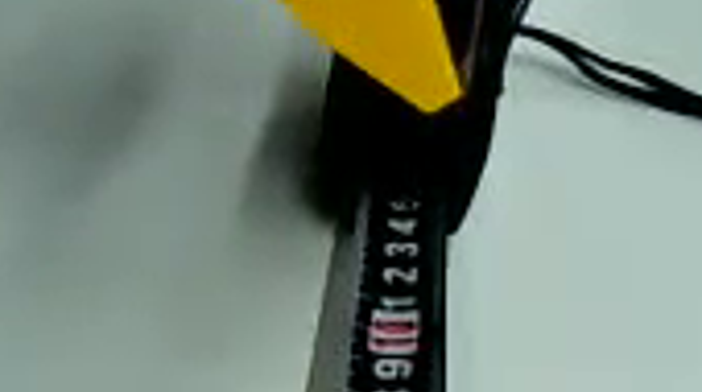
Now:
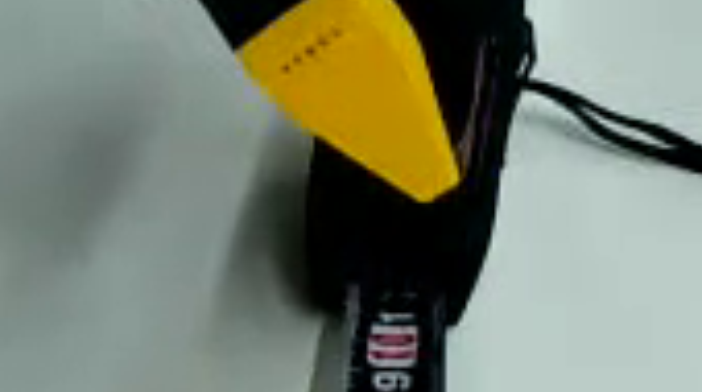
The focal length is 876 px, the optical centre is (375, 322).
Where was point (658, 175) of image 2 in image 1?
[646, 116]
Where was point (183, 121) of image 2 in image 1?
[205, 57]
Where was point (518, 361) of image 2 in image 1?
[514, 271]
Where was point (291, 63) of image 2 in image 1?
out of view
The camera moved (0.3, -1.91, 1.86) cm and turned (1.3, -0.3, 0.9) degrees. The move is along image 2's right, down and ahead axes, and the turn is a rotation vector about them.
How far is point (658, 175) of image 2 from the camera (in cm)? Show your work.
Same point in image 1: (646, 116)
Lens distortion: too large to triangulate
Depth by eye ≈ 28.7 cm
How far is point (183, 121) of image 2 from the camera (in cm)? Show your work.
Same point in image 1: (205, 57)
Lens distortion: too large to triangulate
Depth by eye ≈ 28.2 cm
